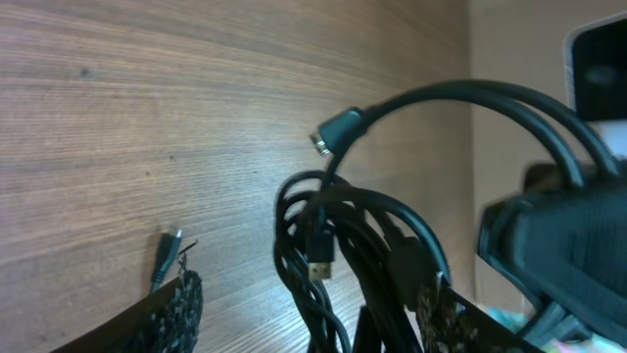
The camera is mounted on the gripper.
<question>Advance the TCP 21 cm along its approach direction: would it remain short of the small plug near (170,240)?</question>
<answer>no</answer>
<question>left or right to line up w/ the small plug near (170,240)?</question>
<answer>left</answer>
